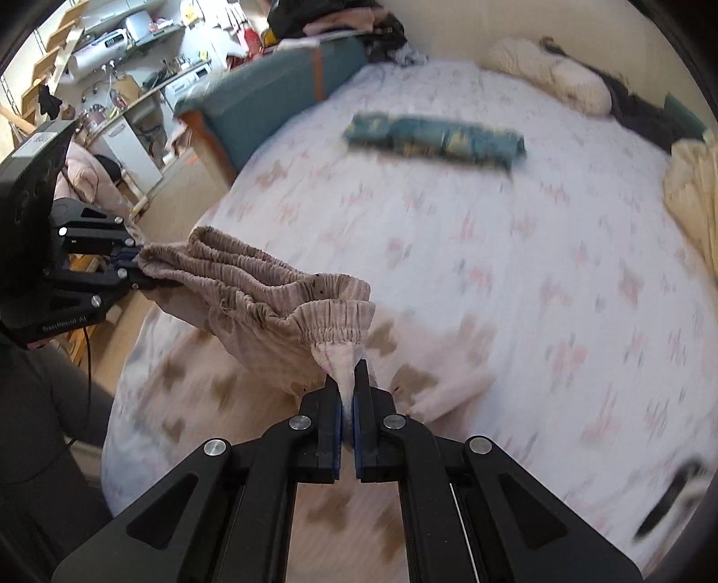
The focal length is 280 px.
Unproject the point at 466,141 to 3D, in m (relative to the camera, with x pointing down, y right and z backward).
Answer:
(-0.242, 0.183, -0.350)

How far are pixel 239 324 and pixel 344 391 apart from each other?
0.078 metres

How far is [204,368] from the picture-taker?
0.901 feet

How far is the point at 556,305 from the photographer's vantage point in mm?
226

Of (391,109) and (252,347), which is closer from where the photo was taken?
(252,347)

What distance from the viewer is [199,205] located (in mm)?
1423

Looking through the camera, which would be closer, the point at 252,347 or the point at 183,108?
the point at 252,347

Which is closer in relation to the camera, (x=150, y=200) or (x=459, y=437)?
(x=459, y=437)

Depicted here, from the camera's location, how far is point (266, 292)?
0.139 meters

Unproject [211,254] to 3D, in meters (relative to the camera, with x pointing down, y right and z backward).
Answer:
(-0.026, -0.082, -0.150)

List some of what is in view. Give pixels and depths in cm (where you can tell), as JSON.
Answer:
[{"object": "rolled teal garment", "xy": [435, 138], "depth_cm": 36.5}, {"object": "white sheet", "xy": [516, 251], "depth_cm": 27.3}, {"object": "legs", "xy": [224, 385], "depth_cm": 25.8}, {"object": "teal headboard-like panel", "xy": [269, 98], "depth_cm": 48.0}, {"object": "yellowish blanket", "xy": [691, 193]}]

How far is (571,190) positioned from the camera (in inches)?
11.78

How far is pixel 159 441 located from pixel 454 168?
0.549 meters

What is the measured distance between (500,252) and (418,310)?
0.407 feet

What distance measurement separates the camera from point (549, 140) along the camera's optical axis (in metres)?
0.381

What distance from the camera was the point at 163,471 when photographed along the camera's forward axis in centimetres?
21.2

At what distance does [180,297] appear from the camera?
0.564ft

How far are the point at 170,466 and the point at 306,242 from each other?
325 millimetres
